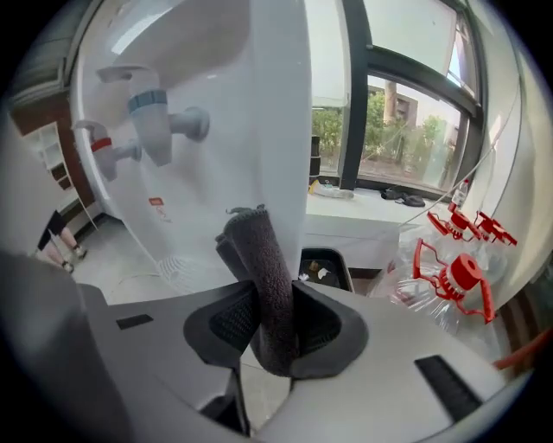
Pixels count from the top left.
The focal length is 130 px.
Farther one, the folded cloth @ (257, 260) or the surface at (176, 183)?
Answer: surface at (176, 183)
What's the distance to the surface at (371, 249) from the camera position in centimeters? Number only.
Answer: 48.8
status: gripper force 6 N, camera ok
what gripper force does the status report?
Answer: 6 N
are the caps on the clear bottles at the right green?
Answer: no, the caps on those bottles are red.
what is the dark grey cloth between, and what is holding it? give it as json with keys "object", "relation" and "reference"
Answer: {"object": "dark grey cloth", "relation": "held between", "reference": "gripper jaws"}
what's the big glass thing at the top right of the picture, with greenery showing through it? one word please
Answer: window
